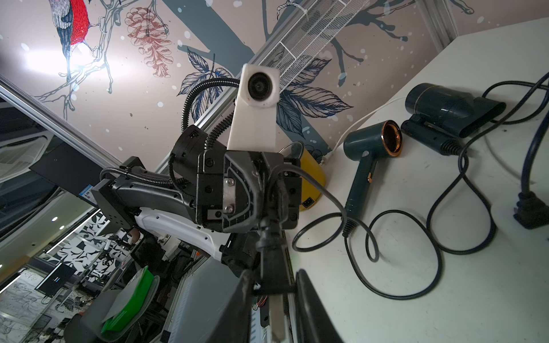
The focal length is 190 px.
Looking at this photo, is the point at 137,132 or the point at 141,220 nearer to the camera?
the point at 141,220

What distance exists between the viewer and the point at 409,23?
583mm

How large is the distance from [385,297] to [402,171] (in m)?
0.229

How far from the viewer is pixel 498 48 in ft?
1.374

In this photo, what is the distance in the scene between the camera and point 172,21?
53.8 cm

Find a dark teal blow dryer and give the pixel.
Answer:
(371, 149)

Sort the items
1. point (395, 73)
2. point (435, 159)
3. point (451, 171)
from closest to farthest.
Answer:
point (451, 171) < point (435, 159) < point (395, 73)

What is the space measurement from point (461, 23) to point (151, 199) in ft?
2.890

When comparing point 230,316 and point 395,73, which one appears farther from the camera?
point 395,73

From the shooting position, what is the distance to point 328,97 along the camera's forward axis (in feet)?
2.131

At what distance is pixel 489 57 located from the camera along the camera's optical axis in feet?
1.377

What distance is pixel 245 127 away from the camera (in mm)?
188

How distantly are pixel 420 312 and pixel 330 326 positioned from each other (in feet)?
0.914

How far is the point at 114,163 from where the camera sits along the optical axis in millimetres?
658

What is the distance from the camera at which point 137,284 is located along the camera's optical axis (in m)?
1.403

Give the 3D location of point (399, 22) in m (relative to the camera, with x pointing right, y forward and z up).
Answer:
(0.381, 0.581, 0.414)

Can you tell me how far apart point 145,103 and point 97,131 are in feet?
0.615

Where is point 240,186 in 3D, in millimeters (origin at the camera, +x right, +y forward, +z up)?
(-27, 159, -13)
